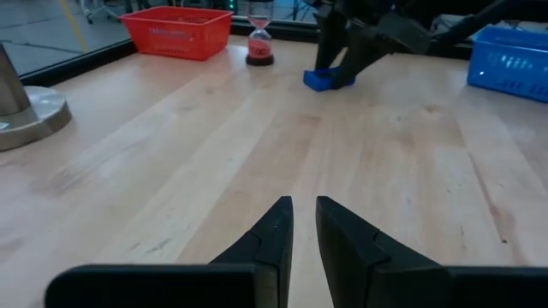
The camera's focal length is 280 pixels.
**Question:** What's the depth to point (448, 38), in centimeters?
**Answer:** about 46.4 cm

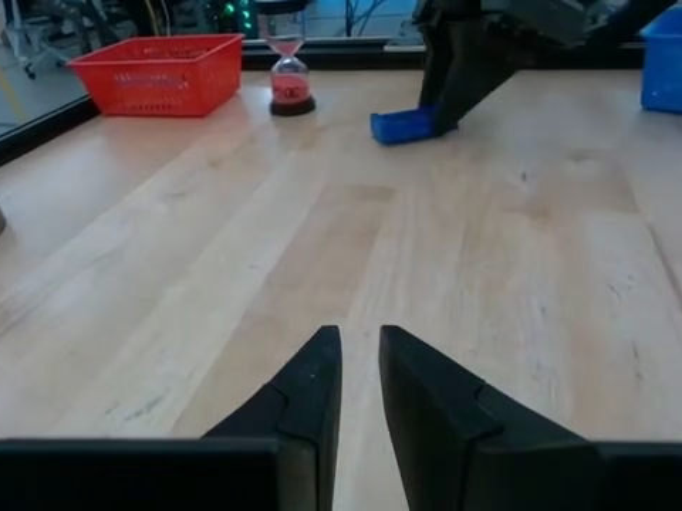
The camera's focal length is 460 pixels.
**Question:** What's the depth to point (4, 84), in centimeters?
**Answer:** about 364.0 cm

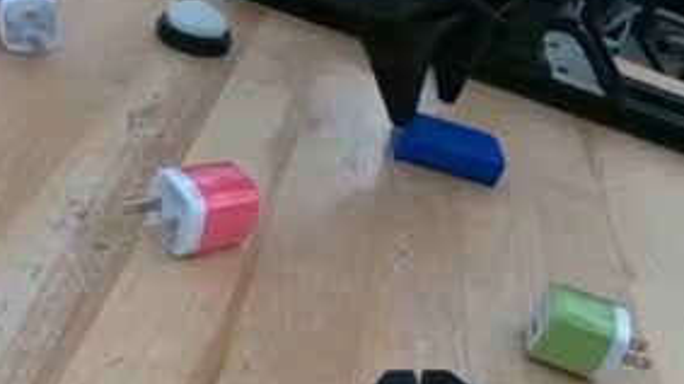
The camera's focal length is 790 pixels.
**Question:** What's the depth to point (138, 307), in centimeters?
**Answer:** about 28.2 cm

